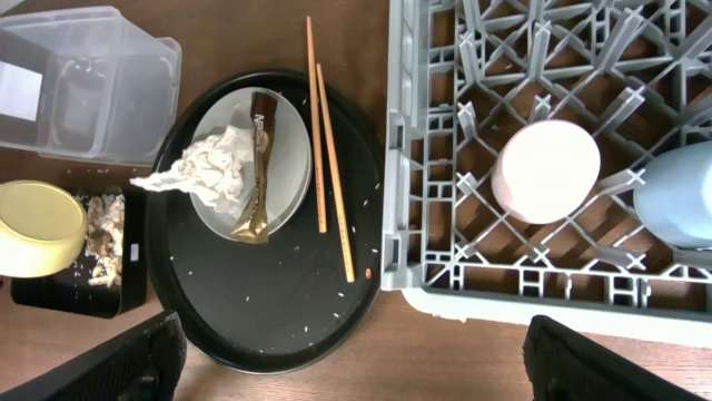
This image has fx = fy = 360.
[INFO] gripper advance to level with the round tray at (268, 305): 26.9 cm
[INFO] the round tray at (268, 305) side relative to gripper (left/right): left
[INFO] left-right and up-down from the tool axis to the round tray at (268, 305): left: 10.3 cm, down: 22.5 cm
